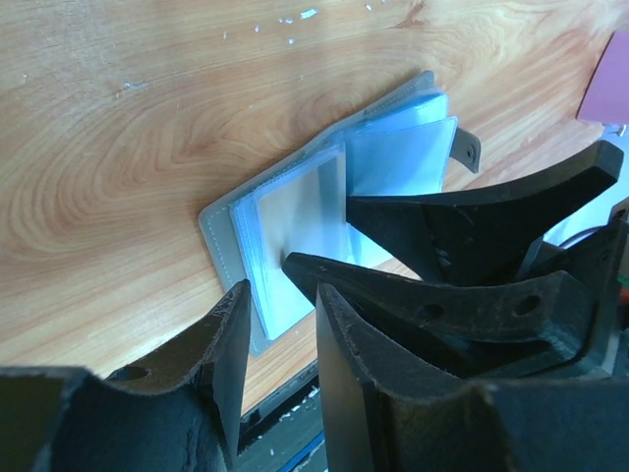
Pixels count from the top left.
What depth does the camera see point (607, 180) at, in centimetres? Approximately 15.6 cm.
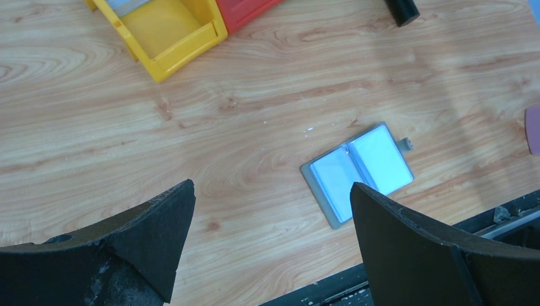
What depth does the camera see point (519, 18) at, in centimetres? Approximately 57.7 cm.
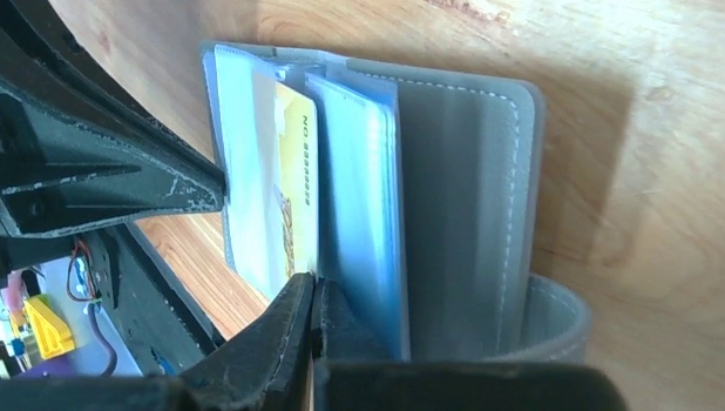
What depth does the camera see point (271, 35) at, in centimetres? Approximately 17.9 cm.
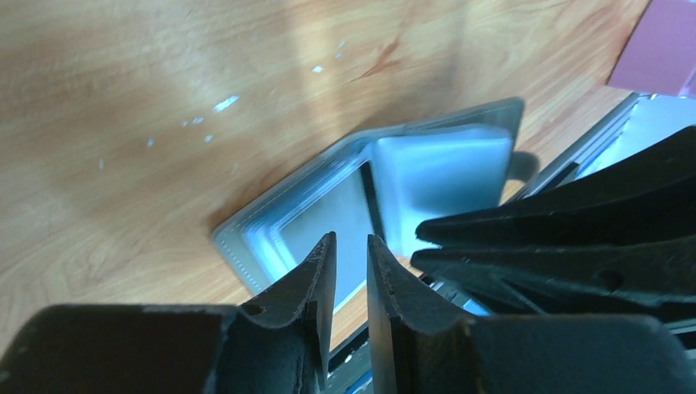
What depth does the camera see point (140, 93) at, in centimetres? Approximately 10.1 cm.
